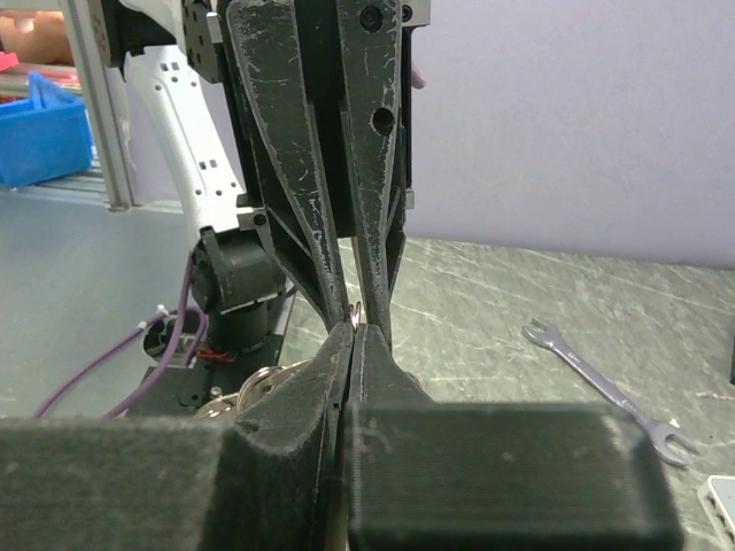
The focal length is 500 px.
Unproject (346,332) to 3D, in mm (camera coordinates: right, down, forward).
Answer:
(-6, 15, 135)

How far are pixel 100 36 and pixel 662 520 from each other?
575mm

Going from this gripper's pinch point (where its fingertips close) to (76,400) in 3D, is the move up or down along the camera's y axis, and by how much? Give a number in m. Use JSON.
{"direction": "down", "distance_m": 0.102}

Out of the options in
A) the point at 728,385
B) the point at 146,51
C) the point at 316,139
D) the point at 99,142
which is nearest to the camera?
the point at 316,139

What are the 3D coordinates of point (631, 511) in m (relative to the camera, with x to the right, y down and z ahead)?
(0.016, 0.014, 0.029)

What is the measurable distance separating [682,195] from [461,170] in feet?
1.145

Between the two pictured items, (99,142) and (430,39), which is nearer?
(430,39)

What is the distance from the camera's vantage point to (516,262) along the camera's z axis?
752 mm

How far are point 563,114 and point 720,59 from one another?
20.4cm

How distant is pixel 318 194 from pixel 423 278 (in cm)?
54.2

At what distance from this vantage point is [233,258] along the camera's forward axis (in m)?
0.455

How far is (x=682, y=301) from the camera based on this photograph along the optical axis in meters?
0.711

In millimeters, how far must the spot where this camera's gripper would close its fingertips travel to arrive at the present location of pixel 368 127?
70

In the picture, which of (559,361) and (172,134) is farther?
(559,361)

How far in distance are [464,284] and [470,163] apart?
0.593 ft

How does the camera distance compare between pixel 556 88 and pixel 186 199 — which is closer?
pixel 186 199

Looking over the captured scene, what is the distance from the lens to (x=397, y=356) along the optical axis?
0.571m

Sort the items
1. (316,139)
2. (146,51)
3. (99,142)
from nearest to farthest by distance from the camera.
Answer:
1. (316,139)
2. (146,51)
3. (99,142)

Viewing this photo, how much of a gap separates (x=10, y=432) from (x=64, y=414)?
1.701 ft

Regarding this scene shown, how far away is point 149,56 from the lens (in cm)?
46.7

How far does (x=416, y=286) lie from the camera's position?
0.680 metres

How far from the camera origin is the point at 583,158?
71.9 centimetres

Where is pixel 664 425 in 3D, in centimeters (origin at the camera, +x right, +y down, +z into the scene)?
(31.5, 15.9, 51.8)

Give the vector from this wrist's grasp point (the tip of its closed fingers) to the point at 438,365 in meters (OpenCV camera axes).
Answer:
(0.083, 0.084, 0.417)

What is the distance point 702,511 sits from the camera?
1.466ft

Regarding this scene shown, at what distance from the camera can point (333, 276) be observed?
165 millimetres

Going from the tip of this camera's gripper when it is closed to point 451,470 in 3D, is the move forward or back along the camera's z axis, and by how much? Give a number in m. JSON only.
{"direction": "back", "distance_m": 0.118}
